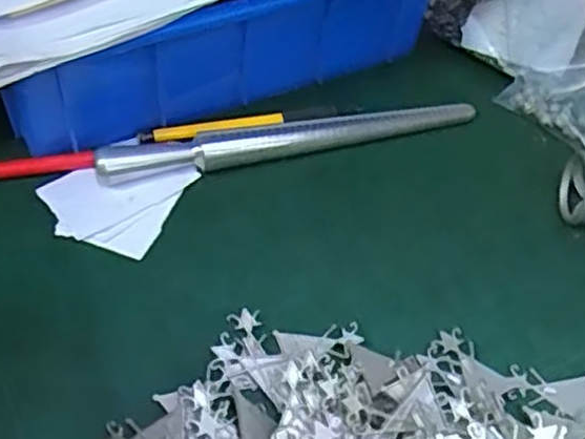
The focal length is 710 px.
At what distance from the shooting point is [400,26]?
0.47 meters

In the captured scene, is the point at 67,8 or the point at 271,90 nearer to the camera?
the point at 67,8

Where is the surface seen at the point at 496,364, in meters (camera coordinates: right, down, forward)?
(0.102, 0.073, 0.361)

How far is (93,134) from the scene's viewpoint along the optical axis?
1.431ft

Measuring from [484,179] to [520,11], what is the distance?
11.7 cm

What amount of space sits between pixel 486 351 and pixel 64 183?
0.25 metres

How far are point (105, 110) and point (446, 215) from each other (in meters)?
0.21

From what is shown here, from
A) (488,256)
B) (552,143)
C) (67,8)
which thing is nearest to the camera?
(67,8)

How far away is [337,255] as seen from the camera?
1.305 ft

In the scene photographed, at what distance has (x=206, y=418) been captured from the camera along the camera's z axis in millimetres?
310

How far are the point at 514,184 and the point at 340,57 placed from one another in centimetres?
13.7

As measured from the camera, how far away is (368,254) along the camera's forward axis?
399 mm

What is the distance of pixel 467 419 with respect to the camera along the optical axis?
32.7 cm

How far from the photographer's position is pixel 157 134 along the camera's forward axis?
0.43m

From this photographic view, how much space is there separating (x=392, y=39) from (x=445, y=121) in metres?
0.07

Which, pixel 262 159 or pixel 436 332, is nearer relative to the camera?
pixel 436 332

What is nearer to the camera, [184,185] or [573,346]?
[573,346]

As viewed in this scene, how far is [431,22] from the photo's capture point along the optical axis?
518 mm

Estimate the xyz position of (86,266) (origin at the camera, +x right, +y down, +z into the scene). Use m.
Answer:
(-0.112, 0.025, 0.385)

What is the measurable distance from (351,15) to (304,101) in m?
0.06

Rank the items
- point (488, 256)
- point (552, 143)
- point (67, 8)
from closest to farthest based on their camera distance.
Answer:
point (67, 8), point (488, 256), point (552, 143)

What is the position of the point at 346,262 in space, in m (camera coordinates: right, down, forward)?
(0.030, 0.023, 0.396)

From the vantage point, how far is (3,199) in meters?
0.40
